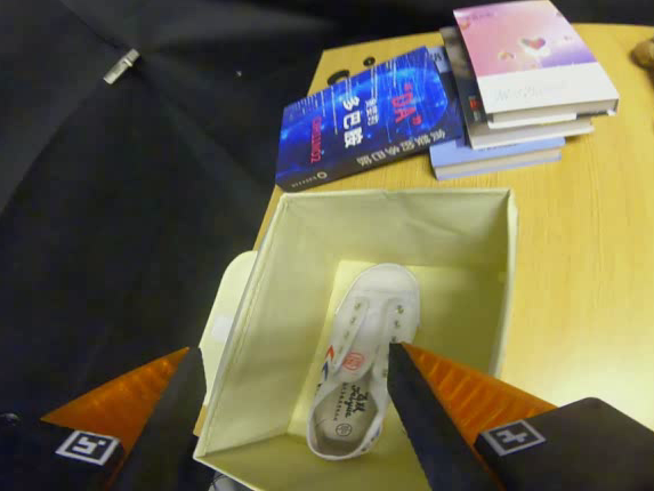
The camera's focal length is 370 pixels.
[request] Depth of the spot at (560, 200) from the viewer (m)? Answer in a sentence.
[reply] The distance from the camera to the spot at (560, 200) is 0.376 m.
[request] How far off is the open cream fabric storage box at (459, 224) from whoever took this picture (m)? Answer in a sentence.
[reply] The open cream fabric storage box at (459, 224) has a depth from the camera of 0.301 m.
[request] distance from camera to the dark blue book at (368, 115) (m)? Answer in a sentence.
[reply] The camera is separated from the dark blue book at (368, 115) by 0.473 m.
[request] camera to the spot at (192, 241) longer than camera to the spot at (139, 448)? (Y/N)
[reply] Y
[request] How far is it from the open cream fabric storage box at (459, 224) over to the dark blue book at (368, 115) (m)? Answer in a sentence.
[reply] The actual distance between the open cream fabric storage box at (459, 224) and the dark blue book at (368, 115) is close to 0.255 m.
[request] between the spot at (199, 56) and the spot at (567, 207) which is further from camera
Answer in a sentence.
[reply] Seen from the camera, of the spot at (199, 56) and the spot at (567, 207) the further one is the spot at (199, 56).
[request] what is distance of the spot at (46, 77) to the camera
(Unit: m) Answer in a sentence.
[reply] The spot at (46, 77) has a depth from the camera of 0.519 m.
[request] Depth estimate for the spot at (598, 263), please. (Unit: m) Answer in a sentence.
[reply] In camera coordinates, the spot at (598, 263) has a depth of 0.331 m.
